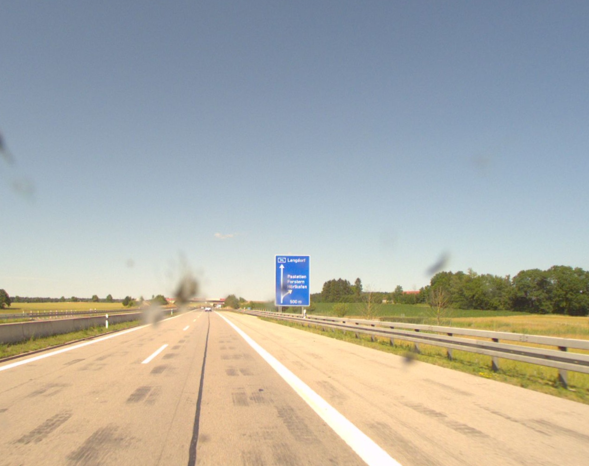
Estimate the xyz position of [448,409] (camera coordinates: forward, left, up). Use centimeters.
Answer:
(676, -219, -255)

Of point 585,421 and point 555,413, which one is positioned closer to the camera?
point 585,421

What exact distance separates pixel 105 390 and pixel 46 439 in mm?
3067

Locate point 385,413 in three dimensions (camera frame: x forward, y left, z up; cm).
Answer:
(645, -127, -253)

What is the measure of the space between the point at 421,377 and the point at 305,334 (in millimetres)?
14512

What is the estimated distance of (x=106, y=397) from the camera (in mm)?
7052

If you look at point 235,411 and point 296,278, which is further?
point 296,278

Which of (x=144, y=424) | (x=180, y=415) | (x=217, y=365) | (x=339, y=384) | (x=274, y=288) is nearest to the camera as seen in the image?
(x=144, y=424)

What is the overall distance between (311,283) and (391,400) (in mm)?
43590

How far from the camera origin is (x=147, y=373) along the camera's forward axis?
9.80m

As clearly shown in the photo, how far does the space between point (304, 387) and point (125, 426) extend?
3846mm

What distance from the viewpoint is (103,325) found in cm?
2964

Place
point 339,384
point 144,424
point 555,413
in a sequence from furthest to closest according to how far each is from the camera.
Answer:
point 339,384 > point 555,413 > point 144,424

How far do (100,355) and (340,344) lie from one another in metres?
9.27

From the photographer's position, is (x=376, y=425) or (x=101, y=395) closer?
(x=376, y=425)

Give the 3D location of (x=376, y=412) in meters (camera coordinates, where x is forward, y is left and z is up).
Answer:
(6.50, -1.16, -2.55)

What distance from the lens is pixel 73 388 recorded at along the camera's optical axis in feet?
25.7

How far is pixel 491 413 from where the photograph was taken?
257 inches

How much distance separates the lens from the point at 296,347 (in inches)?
653

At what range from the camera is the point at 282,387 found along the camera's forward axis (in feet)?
26.8

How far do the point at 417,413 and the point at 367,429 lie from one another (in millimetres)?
1175

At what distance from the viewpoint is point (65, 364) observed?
11.3 meters

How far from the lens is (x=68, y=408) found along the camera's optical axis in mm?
6108
